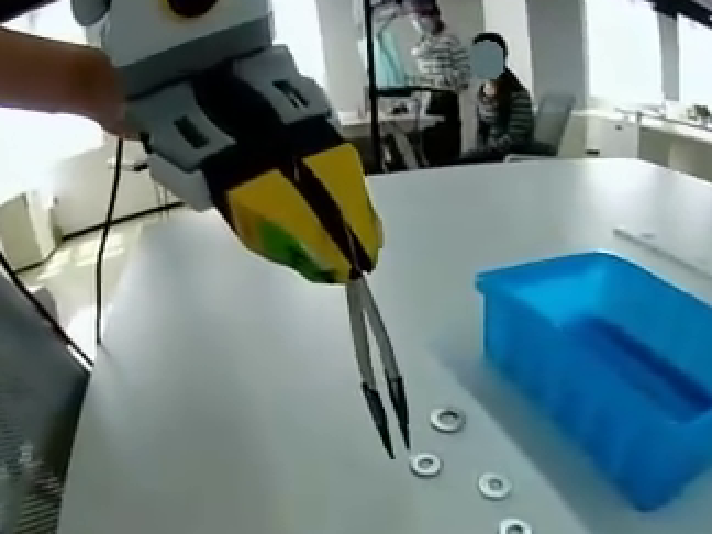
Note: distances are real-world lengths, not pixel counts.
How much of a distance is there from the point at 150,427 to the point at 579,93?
4763 mm

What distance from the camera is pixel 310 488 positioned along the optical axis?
0.20 m

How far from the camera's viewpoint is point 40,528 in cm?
18.1

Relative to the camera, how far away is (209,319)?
375 millimetres

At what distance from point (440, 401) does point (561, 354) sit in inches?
2.92

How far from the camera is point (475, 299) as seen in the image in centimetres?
36.2

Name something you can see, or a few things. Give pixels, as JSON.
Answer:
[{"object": "blue container", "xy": [631, 376]}, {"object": "tweezers", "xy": [394, 376]}]

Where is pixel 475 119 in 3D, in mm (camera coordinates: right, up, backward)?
(635, 818, -2381)

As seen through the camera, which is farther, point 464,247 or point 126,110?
point 464,247

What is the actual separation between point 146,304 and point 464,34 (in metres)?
4.69

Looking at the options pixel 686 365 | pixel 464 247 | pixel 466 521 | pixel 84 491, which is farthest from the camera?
pixel 464 247

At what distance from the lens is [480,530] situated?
6.48 inches

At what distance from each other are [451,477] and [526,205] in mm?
504

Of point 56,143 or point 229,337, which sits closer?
point 229,337

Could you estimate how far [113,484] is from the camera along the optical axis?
202 millimetres

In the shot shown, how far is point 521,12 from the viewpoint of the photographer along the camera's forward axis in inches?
142.84

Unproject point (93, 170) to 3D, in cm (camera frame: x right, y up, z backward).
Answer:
(-249.2, 105.1, -393.4)

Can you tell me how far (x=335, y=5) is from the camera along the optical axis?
13.089ft
